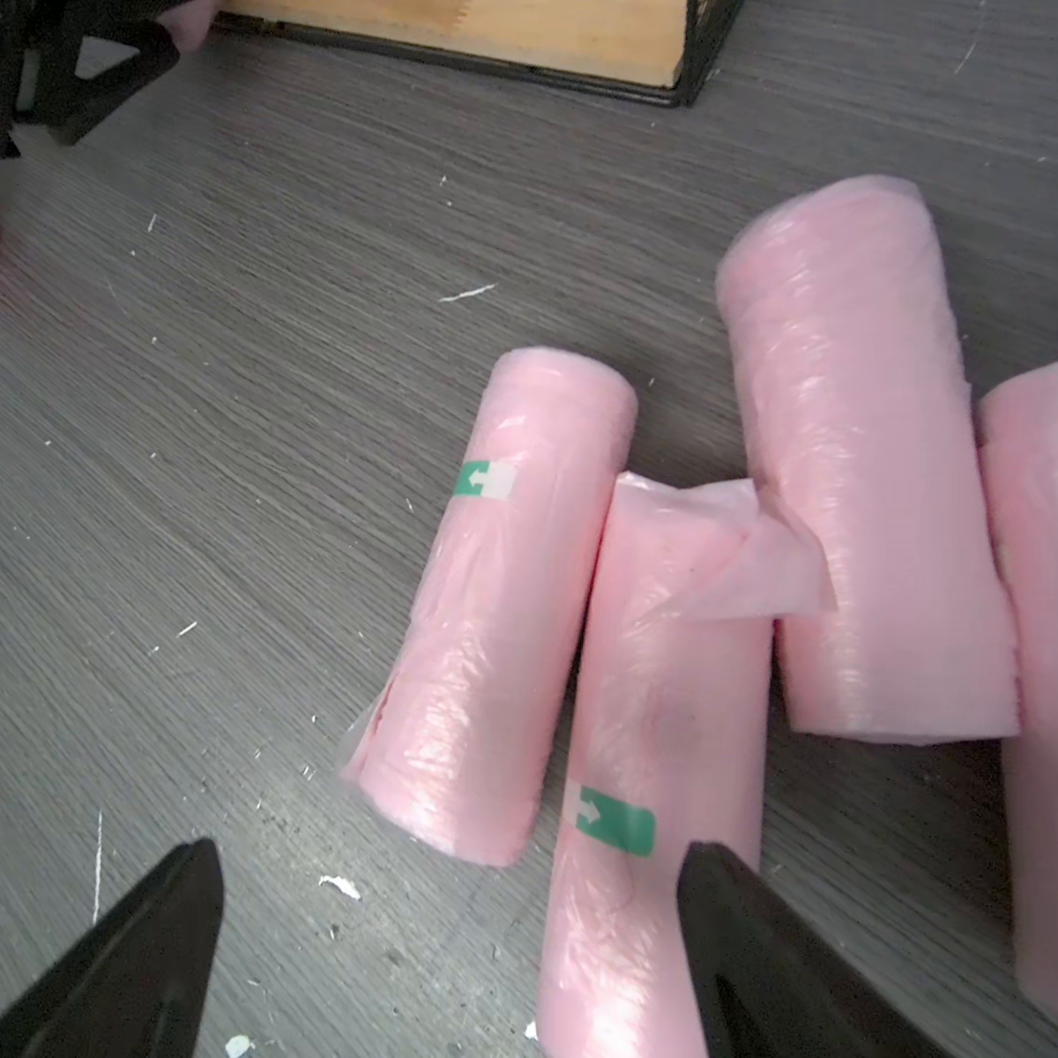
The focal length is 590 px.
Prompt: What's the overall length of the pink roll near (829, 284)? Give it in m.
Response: 0.133

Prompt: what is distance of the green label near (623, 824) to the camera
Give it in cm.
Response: 14.1

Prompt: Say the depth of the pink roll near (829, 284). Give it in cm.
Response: 15.7

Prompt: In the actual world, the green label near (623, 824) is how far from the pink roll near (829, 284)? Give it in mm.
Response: 140

